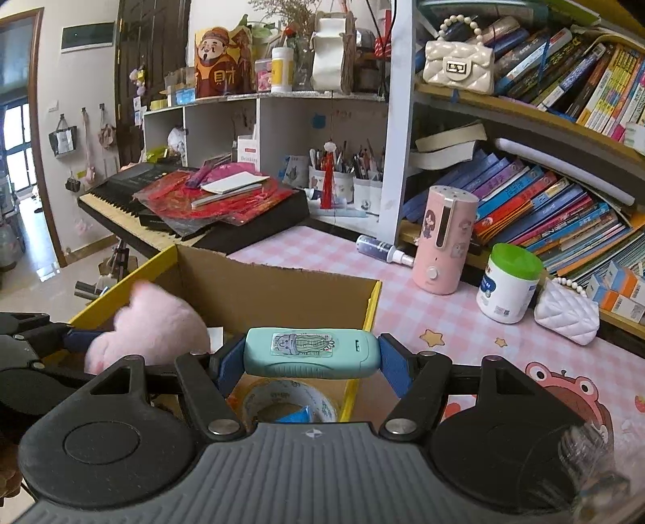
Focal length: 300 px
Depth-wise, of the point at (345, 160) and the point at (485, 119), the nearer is the point at (485, 119).
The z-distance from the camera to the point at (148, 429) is 5 cm.
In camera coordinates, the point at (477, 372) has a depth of 8 cm.
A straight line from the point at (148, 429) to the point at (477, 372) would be 9 cm long.
